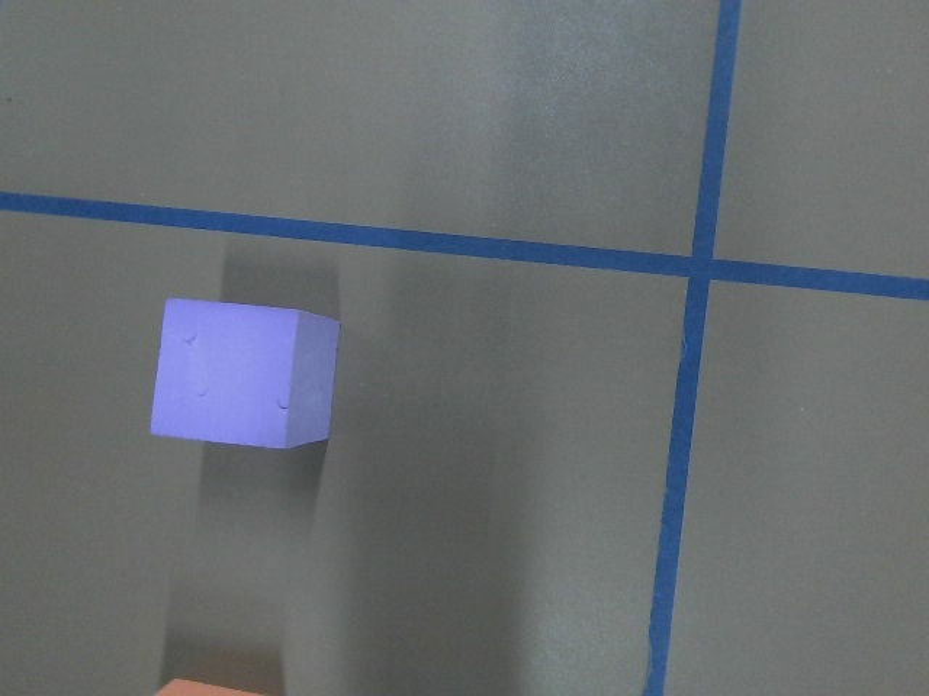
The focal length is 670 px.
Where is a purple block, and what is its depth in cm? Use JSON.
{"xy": [247, 370], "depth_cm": 28.6}
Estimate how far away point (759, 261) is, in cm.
32.5
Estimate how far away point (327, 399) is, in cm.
33.5
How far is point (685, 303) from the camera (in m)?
0.327
